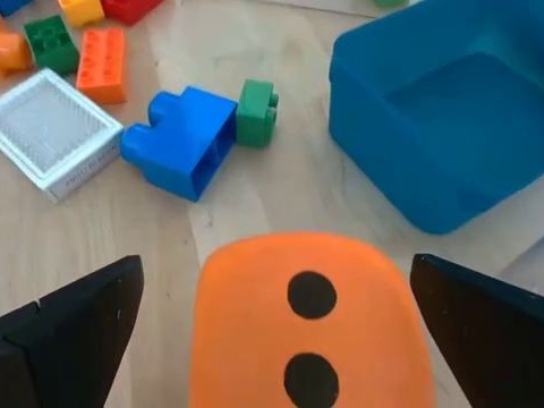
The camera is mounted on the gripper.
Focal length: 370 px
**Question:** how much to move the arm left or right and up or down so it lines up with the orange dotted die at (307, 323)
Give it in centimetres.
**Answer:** Right: 1.1 cm; down: 2.3 cm.

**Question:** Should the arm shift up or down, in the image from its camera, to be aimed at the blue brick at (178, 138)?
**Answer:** Up.

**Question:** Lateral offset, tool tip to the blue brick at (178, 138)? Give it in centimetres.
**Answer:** Left: 4.9 cm.

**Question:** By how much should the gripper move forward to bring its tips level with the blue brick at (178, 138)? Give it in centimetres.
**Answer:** 12.7 cm.

